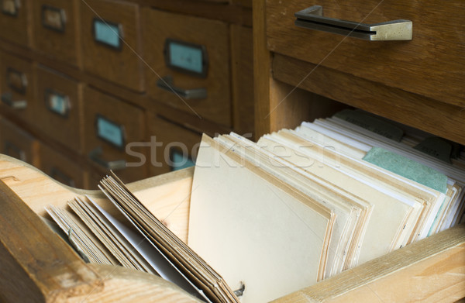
Now determine: the blue label card at (186,57) or the metal drawer handle at (353,27), which is farther from the camera?
The blue label card
What's the distance from my viewpoint to point (184,21)? A rough figure will do.
1.2 metres
ok so point (118,22) and point (144,187), which one is further away from the camera in this shot
Point (118,22)
Range to point (122,88)? A rough figure will do.
1.4 metres
